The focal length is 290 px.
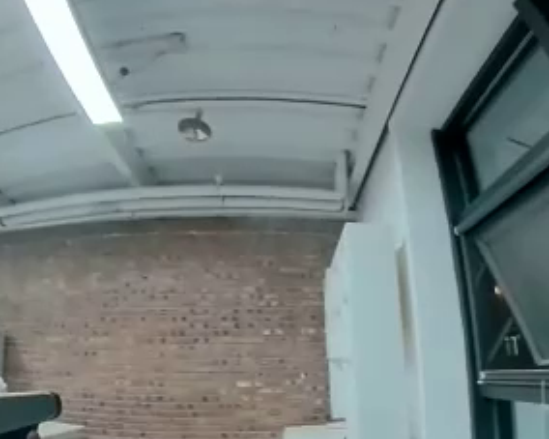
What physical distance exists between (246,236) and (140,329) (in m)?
1.230

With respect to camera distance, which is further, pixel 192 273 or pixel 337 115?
pixel 192 273

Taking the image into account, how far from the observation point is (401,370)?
1.109 metres

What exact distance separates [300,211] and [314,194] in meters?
0.331

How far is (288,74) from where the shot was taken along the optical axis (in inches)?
76.45

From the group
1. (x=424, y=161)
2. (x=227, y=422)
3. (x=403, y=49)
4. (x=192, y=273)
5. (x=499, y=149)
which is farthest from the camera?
(x=192, y=273)

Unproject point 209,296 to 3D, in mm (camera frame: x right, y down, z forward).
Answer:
(-568, 636, 2497)

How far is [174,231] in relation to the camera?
110.75 inches

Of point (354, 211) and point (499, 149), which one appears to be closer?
point (499, 149)

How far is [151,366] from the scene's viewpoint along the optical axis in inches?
88.63

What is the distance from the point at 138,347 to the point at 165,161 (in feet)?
5.290

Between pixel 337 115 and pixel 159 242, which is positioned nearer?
pixel 337 115

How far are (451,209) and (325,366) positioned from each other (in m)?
1.566

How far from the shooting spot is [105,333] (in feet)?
7.893

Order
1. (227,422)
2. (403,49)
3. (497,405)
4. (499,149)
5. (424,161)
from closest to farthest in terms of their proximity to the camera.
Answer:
(497,405) → (499,149) → (403,49) → (424,161) → (227,422)

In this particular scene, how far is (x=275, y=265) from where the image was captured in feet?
8.512

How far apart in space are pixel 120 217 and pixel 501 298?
310.6cm

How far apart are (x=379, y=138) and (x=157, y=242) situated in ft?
6.848

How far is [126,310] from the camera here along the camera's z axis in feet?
8.173

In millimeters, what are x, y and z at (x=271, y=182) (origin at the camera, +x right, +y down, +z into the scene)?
(-30, -354, 2960)

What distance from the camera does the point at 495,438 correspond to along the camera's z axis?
0.854 m

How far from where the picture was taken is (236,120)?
2340 millimetres

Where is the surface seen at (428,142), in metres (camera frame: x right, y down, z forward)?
(0.934, -0.537, 1.735)
